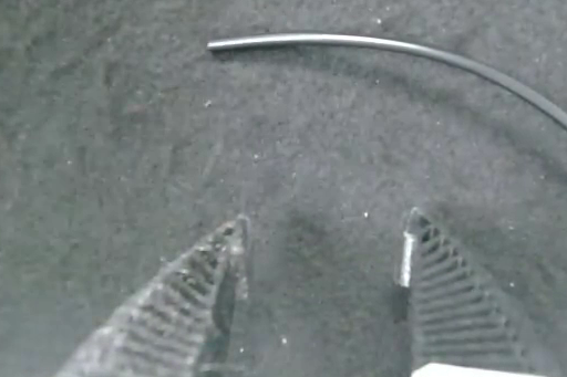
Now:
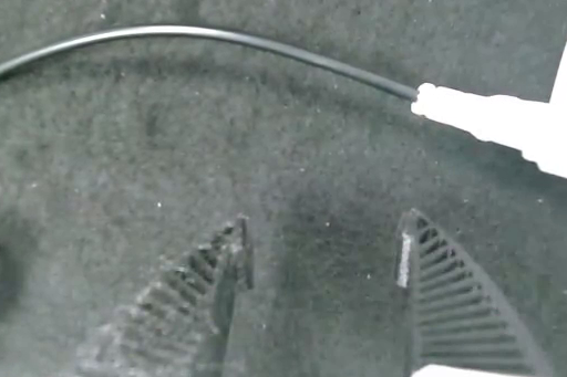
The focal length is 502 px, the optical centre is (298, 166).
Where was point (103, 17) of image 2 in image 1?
[379, 23]
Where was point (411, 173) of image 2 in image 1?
out of view
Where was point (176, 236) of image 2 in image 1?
[374, 248]
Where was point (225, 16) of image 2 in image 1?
[491, 60]
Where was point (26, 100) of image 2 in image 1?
[279, 74]
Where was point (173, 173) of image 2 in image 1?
[391, 188]
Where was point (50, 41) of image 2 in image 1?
[322, 28]
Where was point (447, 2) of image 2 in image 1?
out of view
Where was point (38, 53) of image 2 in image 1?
[311, 36]
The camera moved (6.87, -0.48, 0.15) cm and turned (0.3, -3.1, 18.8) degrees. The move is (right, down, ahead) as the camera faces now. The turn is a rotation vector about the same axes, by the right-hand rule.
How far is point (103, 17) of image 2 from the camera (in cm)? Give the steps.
Match in image 1: (379, 23)
Lens distortion: small
Without the rotation = (379, 23) rotated by (-0.3, 3.1, -18.8) degrees = (356, 2)
Disparity in x = 356 − 103 = 253 px
Pixels from centre = 356 − 298 = 58 px
Depth = (focal length × move right − pixels from centre × move ahead) ÷ disparity = (502 × 6.87 − 58 × 0.15) ÷ 253 = (3448.74 − 8.7) ÷ 253 = 3440.04 ÷ 253 = 13.6 cm
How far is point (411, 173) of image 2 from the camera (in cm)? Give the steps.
Match in image 1: out of view, so can't triangulate
Estimated depth ≈ 13.8 cm
